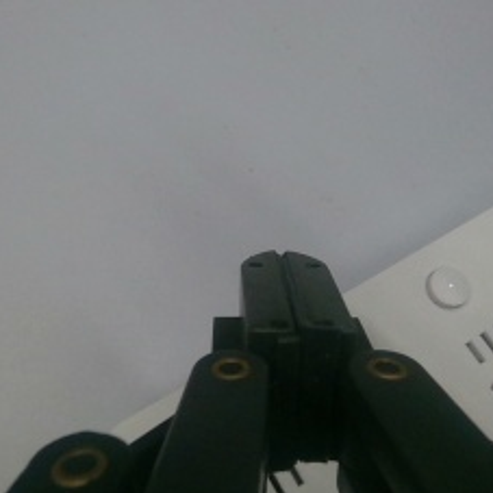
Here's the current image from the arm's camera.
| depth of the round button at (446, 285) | 16.1 cm |
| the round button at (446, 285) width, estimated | 1.5 cm |
